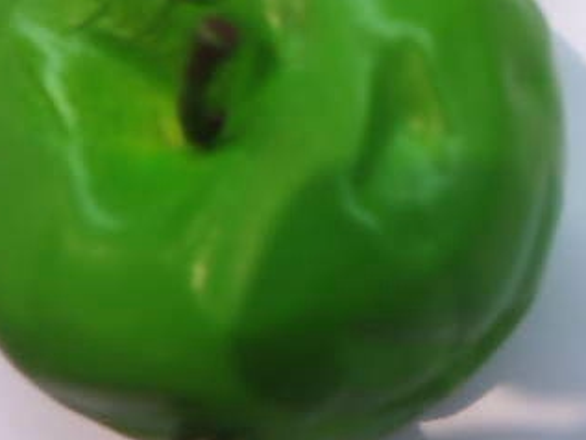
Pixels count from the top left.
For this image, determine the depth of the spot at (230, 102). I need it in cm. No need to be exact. 9 cm
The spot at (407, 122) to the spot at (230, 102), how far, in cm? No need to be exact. 2 cm
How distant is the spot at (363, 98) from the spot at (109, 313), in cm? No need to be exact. 3 cm
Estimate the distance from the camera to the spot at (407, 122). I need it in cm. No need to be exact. 8 cm
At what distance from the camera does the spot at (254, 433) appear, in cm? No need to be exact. 9 cm
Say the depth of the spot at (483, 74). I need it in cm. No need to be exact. 8 cm
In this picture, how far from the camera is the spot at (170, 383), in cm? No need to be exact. 8 cm
